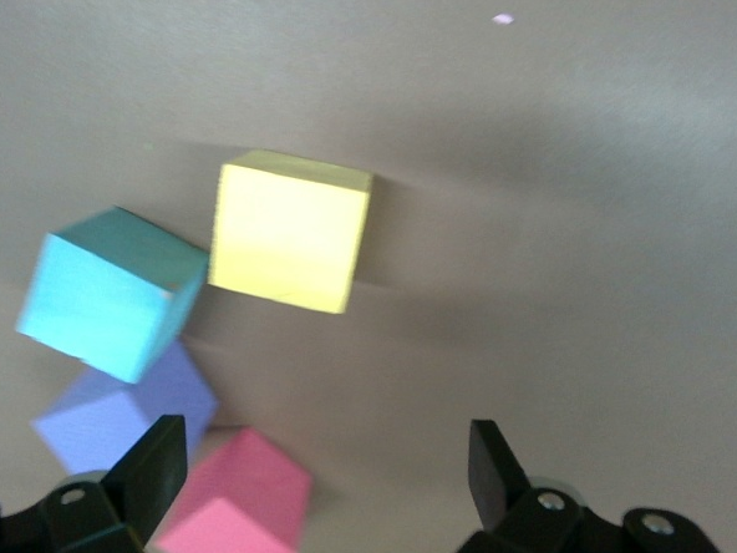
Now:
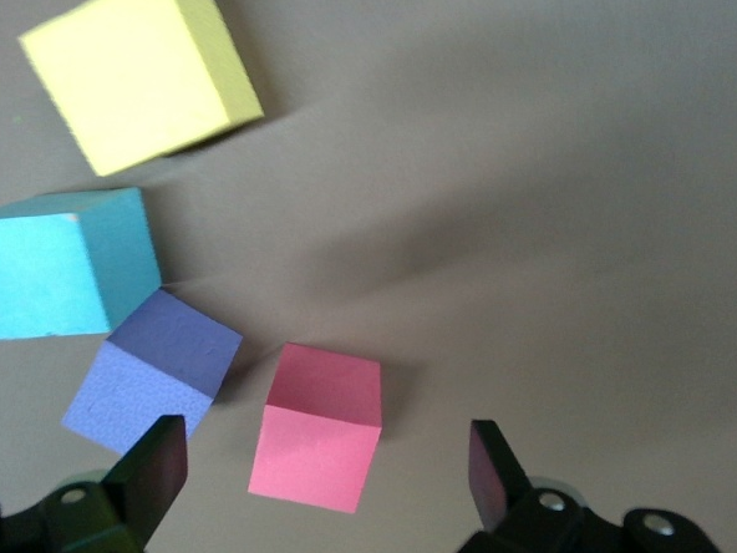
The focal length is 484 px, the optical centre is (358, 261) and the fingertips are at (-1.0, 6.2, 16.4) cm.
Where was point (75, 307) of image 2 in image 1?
[117, 353]
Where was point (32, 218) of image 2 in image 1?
[132, 276]
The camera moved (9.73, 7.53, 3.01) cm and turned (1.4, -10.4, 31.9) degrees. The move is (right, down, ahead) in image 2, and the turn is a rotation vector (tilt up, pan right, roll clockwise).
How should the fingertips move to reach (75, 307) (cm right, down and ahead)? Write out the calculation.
Match in image 1: (117, 353)
Lens distortion: small
With the camera's turn undone = (117, 353) rotated by (-1.4, 10.4, -31.9) degrees = (295, 444)
Shift in x = 295 - 75 = 220 px
Pixels from centre = 295 - 358 = -63 px
Depth = (focal length * move right - pixels from centre * move ahead) / shift = (484 * 9.73 - (-63) * 3.01) / 220 = (4709.32 - (-189.63)) / 220 = 4898.95 / 220 = 22.3 cm
Right of the camera ≈ -13.2 cm
Down from the camera ≈ 2.1 cm
Offset = (right, down, depth) - fingertips = (-13.2, 2.1, 22.3) - (-1.0, 6.2, 16.4) = (-12.2, -4.1, 5.9) cm
Between the fingers? no
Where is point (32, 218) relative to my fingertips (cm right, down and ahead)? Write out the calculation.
Match in image 1: (132, 276)
Lens distortion: small
With the camera's turn undone = (132, 276) rotated by (-1.4, 10.4, -31.9) degrees = (269, 374)
Shift in x = 269 - 32 = 237 px
Pixels from centre = 269 - 358 = -89 px
Depth = (focal length * move right - pixels from centre * move ahead) / shift = (484 * 9.73 - (-89) * 3.01) / 237 = (4709.32 - (-267.89)) / 237 = 4977.21 / 237 = 21.0 cm
Right of the camera ≈ -14.3 cm
Down from the camera ≈ -1.9 cm
Offset = (right, down, depth) - fingertips = (-14.3, -1.9, 21.0) - (-1.0, 6.2, 16.4) = (-13.3, -8.1, 4.6) cm
Between the fingers? no
